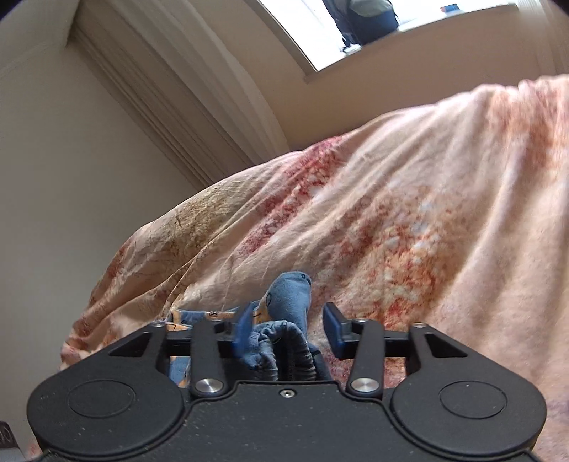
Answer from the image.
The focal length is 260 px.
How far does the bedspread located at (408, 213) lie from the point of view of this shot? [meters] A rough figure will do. approximately 0.18 meters
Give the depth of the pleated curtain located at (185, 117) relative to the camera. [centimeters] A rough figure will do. approximately 160 centimeters
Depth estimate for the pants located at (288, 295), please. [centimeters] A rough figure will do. approximately 18 centimeters
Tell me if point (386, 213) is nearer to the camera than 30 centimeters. yes
